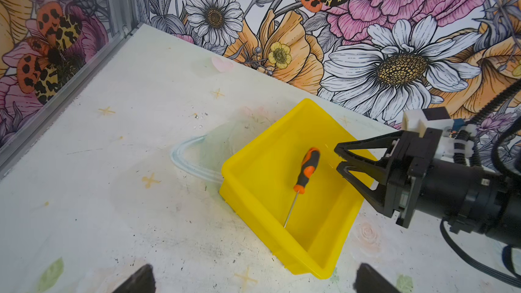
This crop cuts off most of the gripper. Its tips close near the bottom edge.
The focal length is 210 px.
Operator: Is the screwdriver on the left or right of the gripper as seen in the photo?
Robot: right
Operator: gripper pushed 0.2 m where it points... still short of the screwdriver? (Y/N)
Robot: Y.
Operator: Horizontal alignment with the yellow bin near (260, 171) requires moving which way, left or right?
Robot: right
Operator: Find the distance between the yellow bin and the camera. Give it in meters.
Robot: 0.367
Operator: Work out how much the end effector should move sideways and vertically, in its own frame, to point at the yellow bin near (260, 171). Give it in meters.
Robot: right 0.011, down 0.092
